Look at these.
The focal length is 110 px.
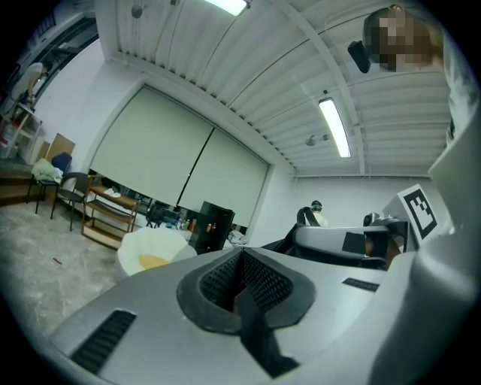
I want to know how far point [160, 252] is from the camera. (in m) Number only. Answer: 1.08
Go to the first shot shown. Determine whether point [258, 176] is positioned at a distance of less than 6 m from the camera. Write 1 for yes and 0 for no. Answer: 1
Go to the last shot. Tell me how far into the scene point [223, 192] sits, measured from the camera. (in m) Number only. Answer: 2.28
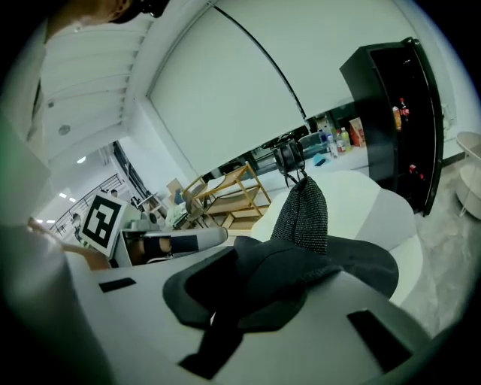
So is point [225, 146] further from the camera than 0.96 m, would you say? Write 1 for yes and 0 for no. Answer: 1
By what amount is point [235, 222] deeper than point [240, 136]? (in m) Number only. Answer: 0.26
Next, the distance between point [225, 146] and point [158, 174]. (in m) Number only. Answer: 1.74
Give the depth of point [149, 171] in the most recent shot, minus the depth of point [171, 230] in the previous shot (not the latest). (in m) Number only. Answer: 0.72
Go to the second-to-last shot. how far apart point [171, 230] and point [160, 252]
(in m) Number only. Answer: 0.48
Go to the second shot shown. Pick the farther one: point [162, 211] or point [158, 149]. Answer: point [162, 211]
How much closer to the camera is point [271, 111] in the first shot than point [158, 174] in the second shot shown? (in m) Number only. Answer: 0.33
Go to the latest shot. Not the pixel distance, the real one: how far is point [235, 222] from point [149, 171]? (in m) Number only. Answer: 2.39
